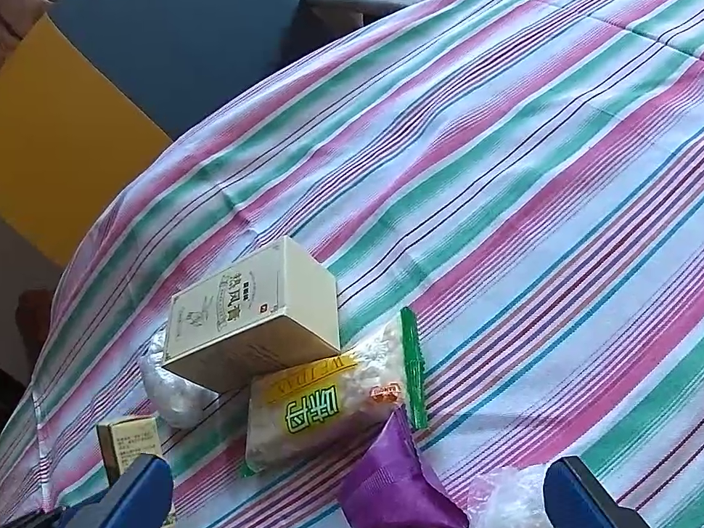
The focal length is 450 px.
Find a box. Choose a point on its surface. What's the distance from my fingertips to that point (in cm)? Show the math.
Where the fingertips would meet: at (361, 449), depth ≈ 12.9 cm
Box: at (265, 314), depth ≈ 21.8 cm
Forward = object depth − fingertip depth = 21.8 − 12.9 = 8.9 cm
Right of the fingertips ≈ -4.6 cm
Down from the fingertips ≈ -4.2 cm
Total distance = √(forward² + right² + down²) = √(8.9² + (-4.6)² + (-4.2)²) = 10.9 cm
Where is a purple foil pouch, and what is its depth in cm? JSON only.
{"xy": [395, 504], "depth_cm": 15.4}
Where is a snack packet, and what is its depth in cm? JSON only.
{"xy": [318, 402], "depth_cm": 20.5}
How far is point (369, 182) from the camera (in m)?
0.294
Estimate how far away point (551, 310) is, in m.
0.192
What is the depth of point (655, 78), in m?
0.211
